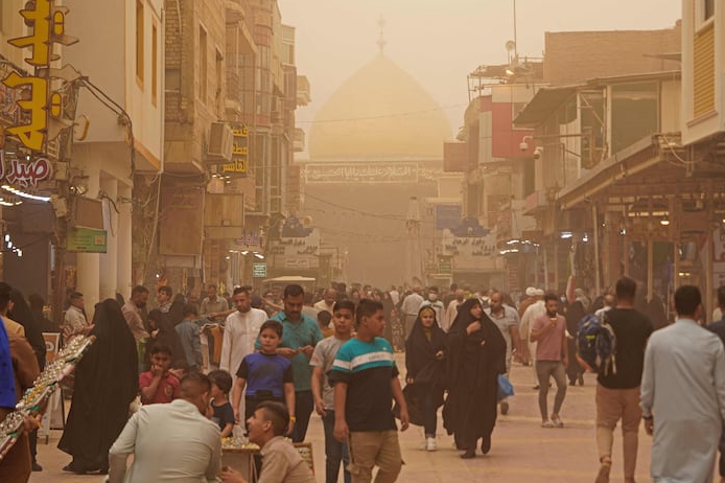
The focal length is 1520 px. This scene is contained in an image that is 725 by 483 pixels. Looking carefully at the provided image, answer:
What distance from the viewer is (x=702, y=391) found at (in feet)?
27.9

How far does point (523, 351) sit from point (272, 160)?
98.8 ft

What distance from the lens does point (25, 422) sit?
7.30 meters

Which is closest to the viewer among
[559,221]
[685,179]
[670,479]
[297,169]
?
[670,479]

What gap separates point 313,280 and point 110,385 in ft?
174

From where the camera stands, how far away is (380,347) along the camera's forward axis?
385 inches

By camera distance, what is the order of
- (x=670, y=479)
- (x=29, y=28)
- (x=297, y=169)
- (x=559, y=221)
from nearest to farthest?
(x=670, y=479) < (x=29, y=28) < (x=559, y=221) < (x=297, y=169)

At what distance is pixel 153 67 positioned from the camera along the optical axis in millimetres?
27842

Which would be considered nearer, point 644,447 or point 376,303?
point 376,303

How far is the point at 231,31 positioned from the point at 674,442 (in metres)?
37.2

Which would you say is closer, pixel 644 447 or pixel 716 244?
pixel 644 447

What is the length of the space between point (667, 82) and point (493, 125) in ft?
77.4

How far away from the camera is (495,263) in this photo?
72.0 meters

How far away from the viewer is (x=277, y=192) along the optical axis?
197ft

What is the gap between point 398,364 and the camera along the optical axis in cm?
2954

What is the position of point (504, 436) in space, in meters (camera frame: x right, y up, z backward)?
(1.48, -2.03, -15.85)

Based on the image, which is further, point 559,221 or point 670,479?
point 559,221

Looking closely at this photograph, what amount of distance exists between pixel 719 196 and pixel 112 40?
11459mm

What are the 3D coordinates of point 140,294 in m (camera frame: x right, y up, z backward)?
(-2.57, -0.61, -17.56)

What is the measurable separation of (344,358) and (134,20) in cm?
1578

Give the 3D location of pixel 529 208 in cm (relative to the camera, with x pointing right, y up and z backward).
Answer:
(575, 114, -5242)

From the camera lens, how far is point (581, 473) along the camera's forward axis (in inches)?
492

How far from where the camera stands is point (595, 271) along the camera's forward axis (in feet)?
126
